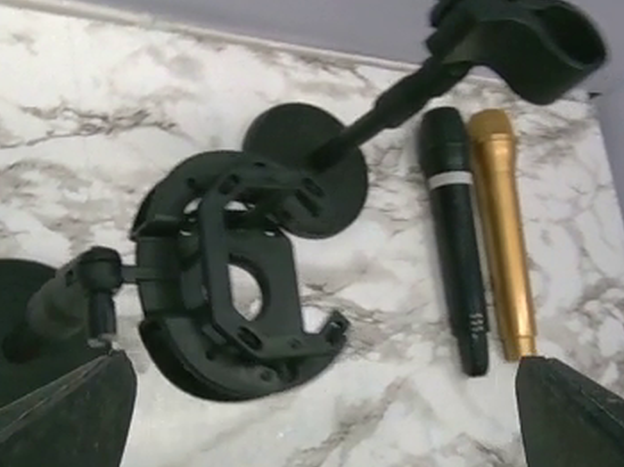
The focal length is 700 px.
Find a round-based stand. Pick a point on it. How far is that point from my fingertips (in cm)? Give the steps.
Where the fingertips would meet: pixel (329, 374), depth: about 14.9 cm
Round-based stand: pixel (289, 131), depth: about 53.4 cm
Ahead = object depth - fingertip depth = 53.4 - 14.9 = 38.5 cm
Right of the fingertips: about -4.7 cm
Down from the fingertips: about -13.8 cm
Total distance = sqrt(ahead^2 + right^2 + down^2) = sqrt(38.5^2 + (-4.7)^2 + (-13.8)^2) = 41.2 cm
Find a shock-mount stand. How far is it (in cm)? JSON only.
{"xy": [4, 327], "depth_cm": 38.8}
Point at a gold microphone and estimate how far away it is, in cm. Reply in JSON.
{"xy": [491, 127], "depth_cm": 64.0}
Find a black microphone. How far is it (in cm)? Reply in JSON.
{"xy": [444, 139], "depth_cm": 60.5}
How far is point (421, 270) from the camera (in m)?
0.601
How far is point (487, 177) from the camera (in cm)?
64.3
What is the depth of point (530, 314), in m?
0.626
